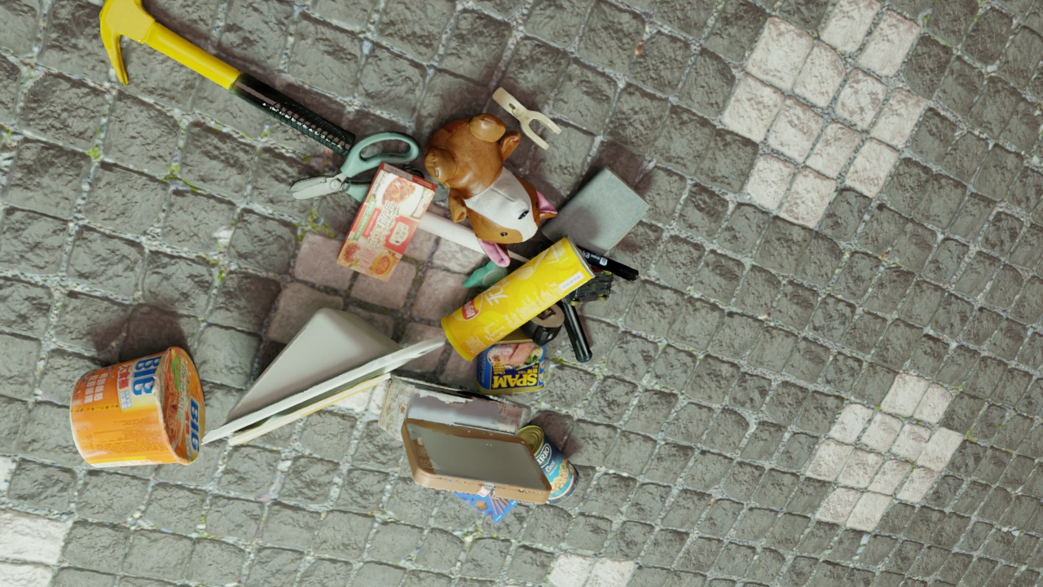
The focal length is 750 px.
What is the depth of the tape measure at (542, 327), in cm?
108.3
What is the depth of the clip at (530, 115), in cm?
99.5
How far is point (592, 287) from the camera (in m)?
1.073
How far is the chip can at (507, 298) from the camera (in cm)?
102.4
